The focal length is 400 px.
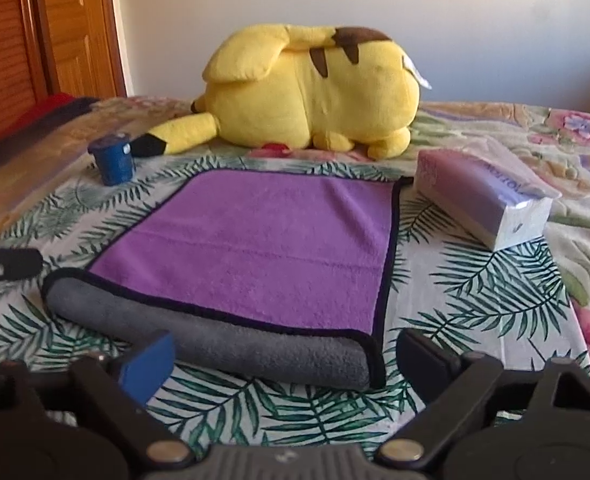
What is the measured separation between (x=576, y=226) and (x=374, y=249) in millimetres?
302

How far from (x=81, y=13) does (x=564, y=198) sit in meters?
1.882

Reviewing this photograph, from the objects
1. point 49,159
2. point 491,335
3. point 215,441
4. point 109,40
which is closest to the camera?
point 215,441

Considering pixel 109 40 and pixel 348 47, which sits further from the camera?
pixel 109 40

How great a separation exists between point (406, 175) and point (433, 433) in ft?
1.594

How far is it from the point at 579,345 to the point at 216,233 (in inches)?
14.20

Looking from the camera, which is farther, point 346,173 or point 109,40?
point 109,40

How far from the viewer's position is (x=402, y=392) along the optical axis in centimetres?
24.1

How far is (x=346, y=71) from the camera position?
598 mm

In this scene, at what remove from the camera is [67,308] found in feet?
0.963

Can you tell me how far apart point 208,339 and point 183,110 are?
77.4 cm

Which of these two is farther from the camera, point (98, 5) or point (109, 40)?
point (109, 40)

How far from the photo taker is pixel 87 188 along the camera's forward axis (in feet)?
1.757

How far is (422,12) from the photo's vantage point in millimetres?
1314

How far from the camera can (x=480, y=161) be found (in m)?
0.404

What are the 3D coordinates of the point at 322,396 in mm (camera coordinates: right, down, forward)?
(18, 100, 242)

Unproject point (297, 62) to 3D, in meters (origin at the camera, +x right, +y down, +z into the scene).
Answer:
(0.006, -0.298, 0.625)

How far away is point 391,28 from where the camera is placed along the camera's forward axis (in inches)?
54.56

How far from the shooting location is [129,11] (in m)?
1.590

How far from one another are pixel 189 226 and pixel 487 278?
30.8 cm

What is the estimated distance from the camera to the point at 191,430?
0.215 metres

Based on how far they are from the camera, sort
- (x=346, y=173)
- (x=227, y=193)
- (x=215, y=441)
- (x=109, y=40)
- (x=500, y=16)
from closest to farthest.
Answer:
1. (x=215, y=441)
2. (x=227, y=193)
3. (x=346, y=173)
4. (x=500, y=16)
5. (x=109, y=40)

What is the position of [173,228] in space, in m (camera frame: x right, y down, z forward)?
(-0.132, -0.013, 0.419)
